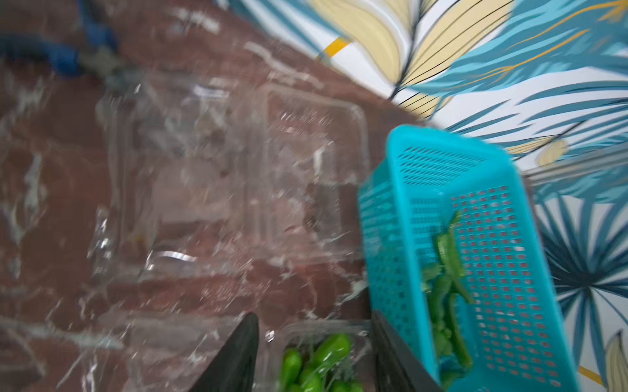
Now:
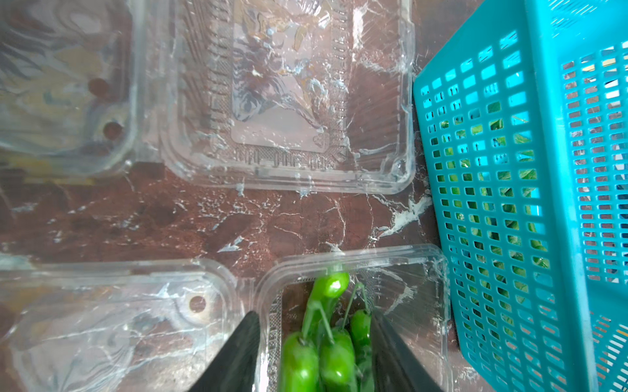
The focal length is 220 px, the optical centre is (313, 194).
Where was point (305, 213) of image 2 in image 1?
[287, 289]
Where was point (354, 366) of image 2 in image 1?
out of view
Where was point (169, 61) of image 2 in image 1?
[204, 203]
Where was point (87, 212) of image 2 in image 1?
[152, 303]
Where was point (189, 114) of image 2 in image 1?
[214, 233]
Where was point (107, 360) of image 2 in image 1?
out of view
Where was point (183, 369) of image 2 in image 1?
out of view
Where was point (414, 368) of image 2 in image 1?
on the gripper
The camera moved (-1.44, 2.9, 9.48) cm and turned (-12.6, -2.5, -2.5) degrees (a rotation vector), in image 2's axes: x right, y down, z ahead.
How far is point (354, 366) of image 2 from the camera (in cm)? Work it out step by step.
In image 1: out of view, so can't triangulate
Depth ≈ 14.0 cm
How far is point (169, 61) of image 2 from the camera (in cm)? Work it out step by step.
In image 1: (204, 203)
Lens distortion: small, but non-square pixels can throw off triangulation
Depth ≈ 13.3 cm
